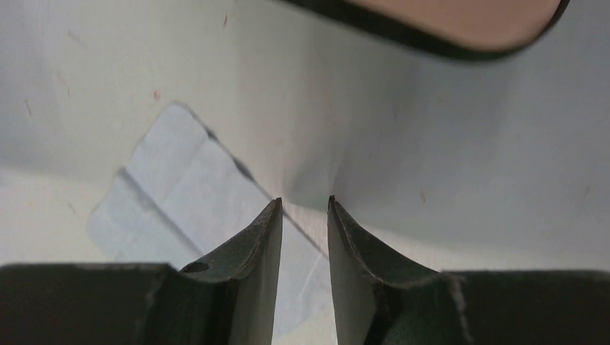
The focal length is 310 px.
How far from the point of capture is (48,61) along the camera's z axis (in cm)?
18.3

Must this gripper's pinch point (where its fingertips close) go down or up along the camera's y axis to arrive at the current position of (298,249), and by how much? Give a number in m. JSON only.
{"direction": "down", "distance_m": 0.024}

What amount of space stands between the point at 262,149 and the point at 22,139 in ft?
0.59

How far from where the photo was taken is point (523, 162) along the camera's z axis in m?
0.12

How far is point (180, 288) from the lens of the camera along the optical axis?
0.124 feet

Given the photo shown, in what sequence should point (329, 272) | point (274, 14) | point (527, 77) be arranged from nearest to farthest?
point (527, 77)
point (274, 14)
point (329, 272)

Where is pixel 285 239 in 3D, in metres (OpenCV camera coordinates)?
(-0.012, 0.036, 0.166)

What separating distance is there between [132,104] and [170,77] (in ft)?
0.10

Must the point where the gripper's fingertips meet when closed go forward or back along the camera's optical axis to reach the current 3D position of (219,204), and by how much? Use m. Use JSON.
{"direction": "forward", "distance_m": 0.024}

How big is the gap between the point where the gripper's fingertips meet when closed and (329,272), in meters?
0.04

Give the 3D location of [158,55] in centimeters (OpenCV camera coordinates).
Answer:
(-7.7, -6.0, 15.9)

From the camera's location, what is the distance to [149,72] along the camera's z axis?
16.4 centimetres

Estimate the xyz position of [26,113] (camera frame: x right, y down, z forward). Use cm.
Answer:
(-18.5, -3.9, 20.1)

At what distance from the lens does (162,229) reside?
0.19 meters

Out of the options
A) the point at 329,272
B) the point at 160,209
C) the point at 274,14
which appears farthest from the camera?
the point at 160,209

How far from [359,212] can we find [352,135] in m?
0.04

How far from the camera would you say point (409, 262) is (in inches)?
3.11

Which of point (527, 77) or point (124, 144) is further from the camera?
point (124, 144)

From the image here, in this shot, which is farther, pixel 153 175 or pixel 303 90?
pixel 153 175

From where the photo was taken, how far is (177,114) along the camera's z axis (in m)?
0.17

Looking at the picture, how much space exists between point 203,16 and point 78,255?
198 millimetres

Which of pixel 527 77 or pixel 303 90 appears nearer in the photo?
pixel 527 77

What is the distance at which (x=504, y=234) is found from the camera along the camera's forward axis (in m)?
0.13

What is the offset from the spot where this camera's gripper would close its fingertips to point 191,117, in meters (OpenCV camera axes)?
(-0.059, -0.046, 0.014)

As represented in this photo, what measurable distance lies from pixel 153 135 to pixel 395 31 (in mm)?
143

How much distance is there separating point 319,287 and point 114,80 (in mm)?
162

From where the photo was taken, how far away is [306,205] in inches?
6.16
